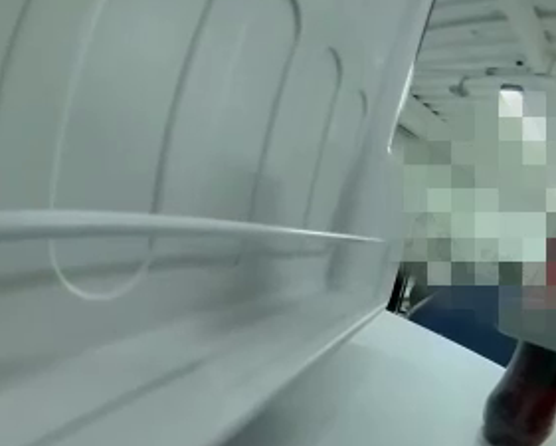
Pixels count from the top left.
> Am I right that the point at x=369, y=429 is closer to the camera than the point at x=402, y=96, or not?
yes
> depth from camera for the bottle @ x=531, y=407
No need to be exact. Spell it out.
five inches
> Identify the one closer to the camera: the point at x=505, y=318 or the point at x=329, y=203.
the point at x=505, y=318
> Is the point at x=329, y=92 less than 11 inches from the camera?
yes
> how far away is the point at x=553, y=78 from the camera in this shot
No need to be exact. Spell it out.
seventy-two inches
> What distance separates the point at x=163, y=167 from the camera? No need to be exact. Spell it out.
five inches
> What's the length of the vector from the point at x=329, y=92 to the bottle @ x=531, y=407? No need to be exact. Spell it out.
eleven inches
